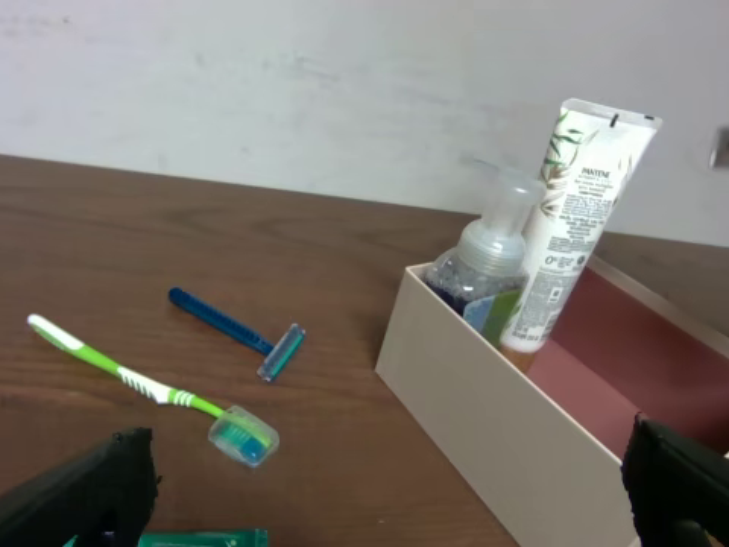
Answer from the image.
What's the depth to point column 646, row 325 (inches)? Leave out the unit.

14.7

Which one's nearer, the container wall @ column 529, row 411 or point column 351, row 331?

container wall @ column 529, row 411

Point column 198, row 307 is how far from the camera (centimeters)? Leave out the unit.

38.2

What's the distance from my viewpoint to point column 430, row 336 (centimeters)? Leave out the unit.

31.6

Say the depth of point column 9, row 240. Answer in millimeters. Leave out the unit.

417

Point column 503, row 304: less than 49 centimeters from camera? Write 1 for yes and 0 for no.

1

